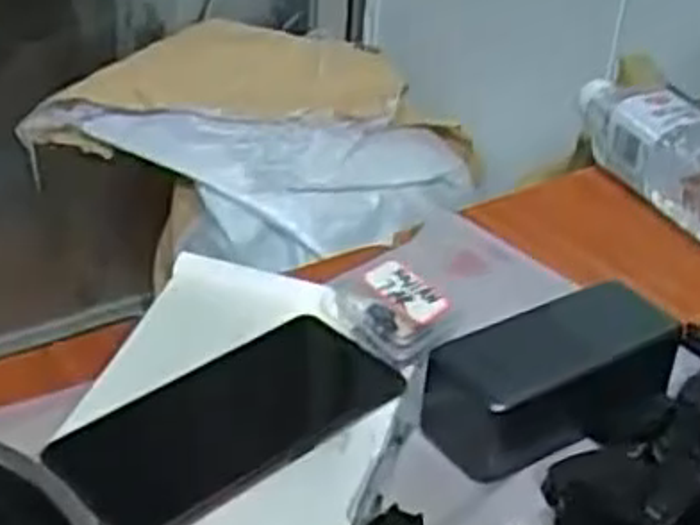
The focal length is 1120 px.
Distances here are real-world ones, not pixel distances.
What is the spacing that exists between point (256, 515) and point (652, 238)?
338mm

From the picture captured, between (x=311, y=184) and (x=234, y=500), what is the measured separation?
28.43 inches

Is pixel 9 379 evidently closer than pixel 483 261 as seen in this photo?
Yes

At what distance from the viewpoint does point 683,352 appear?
1.890 feet

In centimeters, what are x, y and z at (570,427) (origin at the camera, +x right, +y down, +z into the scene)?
(10.5, 7.9, 53.5)

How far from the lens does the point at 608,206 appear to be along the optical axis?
72.3 centimetres

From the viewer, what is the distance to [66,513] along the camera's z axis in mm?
417

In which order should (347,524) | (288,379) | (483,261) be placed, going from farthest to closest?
(483,261), (288,379), (347,524)

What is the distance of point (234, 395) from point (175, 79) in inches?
26.20

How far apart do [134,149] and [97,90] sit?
9.2 centimetres

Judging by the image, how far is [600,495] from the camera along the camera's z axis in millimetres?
500

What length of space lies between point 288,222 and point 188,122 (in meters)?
0.152

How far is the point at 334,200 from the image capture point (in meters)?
1.196

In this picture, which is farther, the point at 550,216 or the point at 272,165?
the point at 272,165

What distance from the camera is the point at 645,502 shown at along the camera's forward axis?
1.611 ft

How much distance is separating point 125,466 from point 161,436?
23 millimetres

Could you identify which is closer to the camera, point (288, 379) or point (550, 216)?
point (288, 379)

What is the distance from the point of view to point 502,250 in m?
0.669

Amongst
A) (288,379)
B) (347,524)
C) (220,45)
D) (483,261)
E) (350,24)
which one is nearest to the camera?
(347,524)

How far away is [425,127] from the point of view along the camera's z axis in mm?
1209

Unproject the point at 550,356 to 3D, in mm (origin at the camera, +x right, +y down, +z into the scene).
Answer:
(96, 45, 537)

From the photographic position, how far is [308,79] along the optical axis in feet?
3.803

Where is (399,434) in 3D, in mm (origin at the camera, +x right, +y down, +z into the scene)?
(23, 82, 532)
